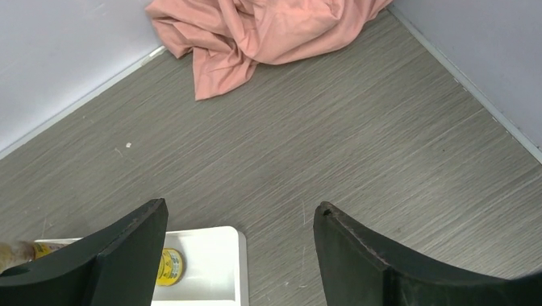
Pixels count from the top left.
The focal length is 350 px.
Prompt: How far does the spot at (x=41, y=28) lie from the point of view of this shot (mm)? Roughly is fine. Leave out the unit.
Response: 420

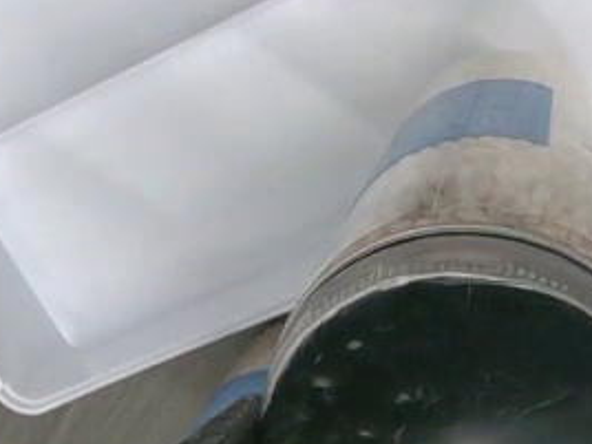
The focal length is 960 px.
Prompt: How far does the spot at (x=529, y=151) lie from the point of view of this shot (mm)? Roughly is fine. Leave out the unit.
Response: 161

